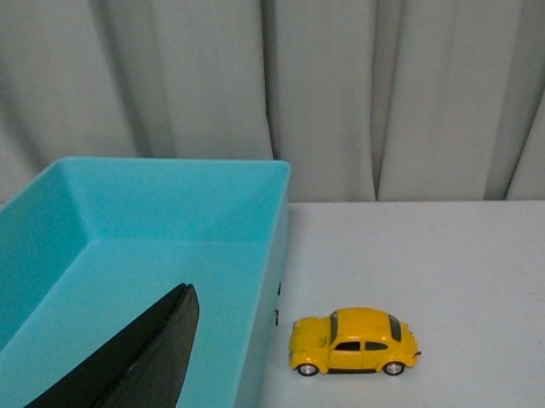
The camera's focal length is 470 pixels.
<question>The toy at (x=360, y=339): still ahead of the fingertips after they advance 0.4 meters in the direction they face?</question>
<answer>no</answer>
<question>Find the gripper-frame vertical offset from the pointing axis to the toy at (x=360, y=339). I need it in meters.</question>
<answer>down 0.208 meters</answer>
